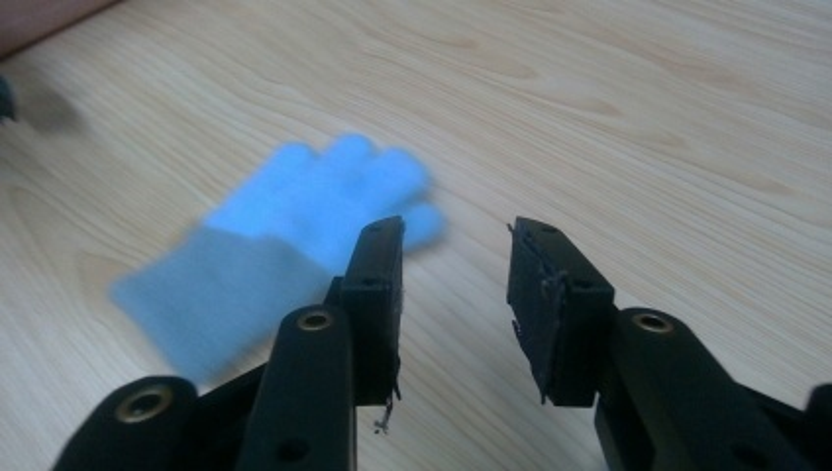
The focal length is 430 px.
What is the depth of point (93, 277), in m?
0.18
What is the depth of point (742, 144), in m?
0.21
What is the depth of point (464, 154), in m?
0.21
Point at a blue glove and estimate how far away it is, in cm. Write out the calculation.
Location: (256, 261)
Edges: (143, 326), (413, 158)
Span in pixels = √((413 - 143)² + (326 - 158)²) = 318 px
Actual span ≈ 12.6 cm
Distance from the camera = focal length × actual span / span in pixels = 430 × 12.6 / 318 = 17.0 cm
